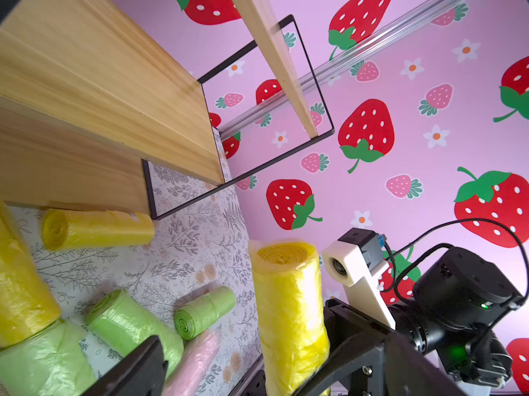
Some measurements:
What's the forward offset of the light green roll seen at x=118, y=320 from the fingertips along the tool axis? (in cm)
14.3

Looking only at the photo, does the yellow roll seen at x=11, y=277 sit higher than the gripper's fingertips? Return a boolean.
True

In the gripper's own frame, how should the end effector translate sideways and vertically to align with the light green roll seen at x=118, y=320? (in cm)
left: 20.4 / down: 15.9

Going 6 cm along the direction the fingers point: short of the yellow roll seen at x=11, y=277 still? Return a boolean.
True

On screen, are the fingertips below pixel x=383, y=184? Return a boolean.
True

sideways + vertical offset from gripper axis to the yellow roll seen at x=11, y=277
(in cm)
left: 25.3 / down: 6.0

